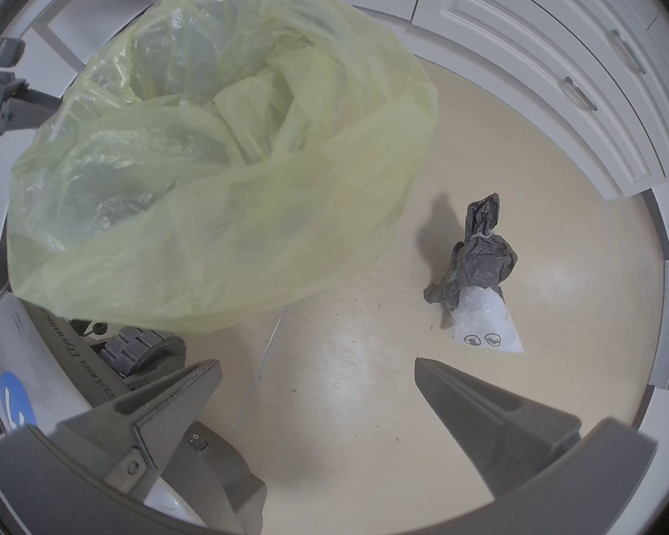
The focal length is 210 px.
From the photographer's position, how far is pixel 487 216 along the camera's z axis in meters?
0.228

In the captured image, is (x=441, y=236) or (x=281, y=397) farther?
(x=441, y=236)

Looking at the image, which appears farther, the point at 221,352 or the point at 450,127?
the point at 450,127

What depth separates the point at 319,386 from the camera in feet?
0.935

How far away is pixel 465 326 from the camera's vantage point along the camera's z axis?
0.874 ft

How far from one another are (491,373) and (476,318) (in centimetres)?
15.1

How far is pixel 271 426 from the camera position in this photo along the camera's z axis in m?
0.277

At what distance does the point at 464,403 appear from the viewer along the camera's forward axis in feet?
0.197

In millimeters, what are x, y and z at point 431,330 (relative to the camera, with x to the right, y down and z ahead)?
(148, 95, 302)

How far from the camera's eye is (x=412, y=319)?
0.993 feet

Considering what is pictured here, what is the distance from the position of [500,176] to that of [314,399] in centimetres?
51.7

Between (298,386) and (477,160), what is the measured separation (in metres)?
0.502

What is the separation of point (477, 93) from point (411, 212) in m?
0.398

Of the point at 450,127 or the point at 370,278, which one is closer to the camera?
the point at 370,278

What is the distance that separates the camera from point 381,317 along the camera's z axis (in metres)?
0.300

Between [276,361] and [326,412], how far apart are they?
109mm

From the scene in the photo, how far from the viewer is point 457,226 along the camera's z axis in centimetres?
32.2

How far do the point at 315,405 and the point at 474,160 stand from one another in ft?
1.650

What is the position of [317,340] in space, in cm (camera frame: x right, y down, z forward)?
(-2.3, 10.3, 29.0)

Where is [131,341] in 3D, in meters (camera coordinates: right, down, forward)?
(-0.231, 0.089, 0.171)

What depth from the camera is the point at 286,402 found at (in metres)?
0.282
